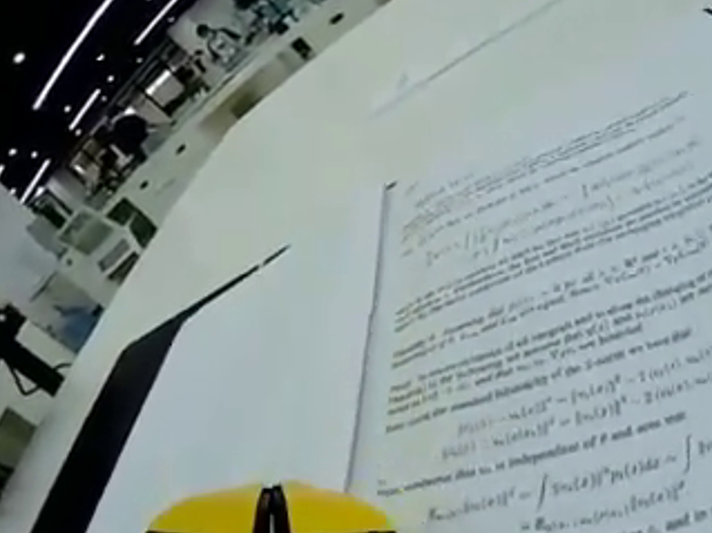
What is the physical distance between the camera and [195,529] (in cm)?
7.8

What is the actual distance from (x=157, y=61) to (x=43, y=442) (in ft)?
19.81

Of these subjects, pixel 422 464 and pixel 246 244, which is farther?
pixel 246 244

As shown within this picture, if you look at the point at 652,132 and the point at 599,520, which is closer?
the point at 599,520

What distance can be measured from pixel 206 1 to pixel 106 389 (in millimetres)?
6387

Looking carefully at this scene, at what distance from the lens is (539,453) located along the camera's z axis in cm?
9.9

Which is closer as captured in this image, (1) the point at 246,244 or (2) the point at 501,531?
(2) the point at 501,531

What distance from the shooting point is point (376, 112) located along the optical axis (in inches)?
15.51

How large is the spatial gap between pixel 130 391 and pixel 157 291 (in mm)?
177

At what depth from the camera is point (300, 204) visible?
14.04 inches

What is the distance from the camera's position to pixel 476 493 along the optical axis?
0.10 metres

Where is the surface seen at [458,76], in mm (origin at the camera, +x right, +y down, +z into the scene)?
(81, -140, 328)

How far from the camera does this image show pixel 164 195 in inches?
102.25

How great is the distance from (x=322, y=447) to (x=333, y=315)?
0.220ft

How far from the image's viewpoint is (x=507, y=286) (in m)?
0.14

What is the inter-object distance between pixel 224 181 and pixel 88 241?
110.55 inches

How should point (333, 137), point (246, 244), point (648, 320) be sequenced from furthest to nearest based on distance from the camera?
point (333, 137), point (246, 244), point (648, 320)

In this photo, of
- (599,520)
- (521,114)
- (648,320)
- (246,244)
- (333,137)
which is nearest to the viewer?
(599,520)

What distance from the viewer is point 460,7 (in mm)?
468

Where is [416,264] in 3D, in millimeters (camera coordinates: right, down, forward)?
(24, -1, 187)

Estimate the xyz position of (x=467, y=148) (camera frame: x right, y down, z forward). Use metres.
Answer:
(0.056, -0.057, 0.222)

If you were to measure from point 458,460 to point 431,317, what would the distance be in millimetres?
56

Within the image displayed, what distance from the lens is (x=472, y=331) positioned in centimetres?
14.2
